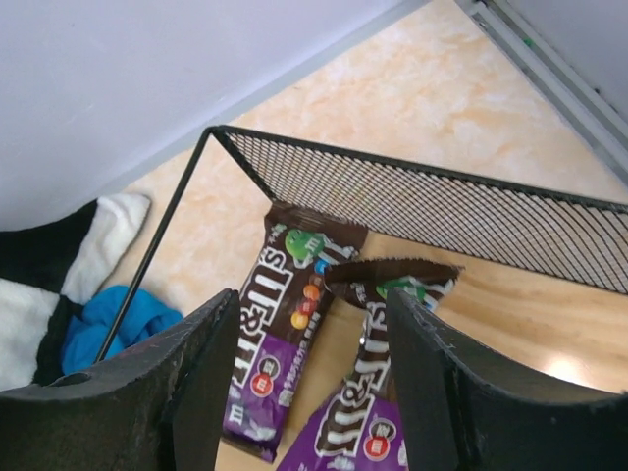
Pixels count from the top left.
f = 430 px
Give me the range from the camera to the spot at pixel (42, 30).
Close to 39.7 cm.
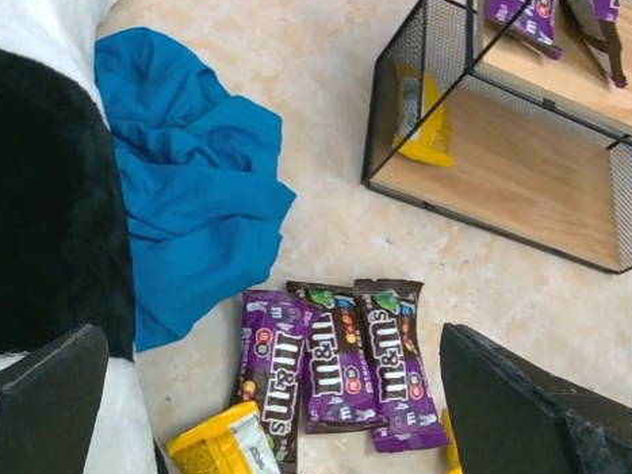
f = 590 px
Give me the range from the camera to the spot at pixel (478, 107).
Close to 63.1 cm.
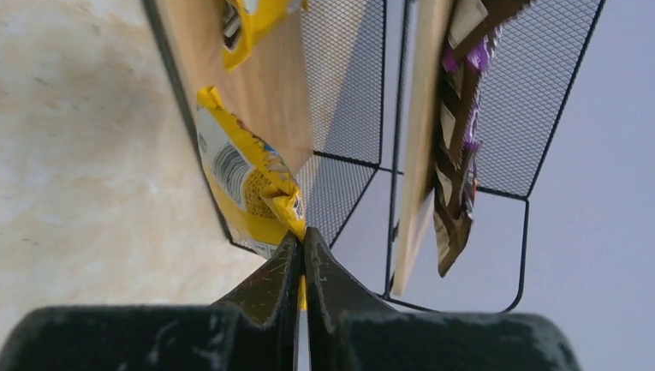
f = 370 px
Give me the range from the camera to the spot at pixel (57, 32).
Close to 17.5 cm.
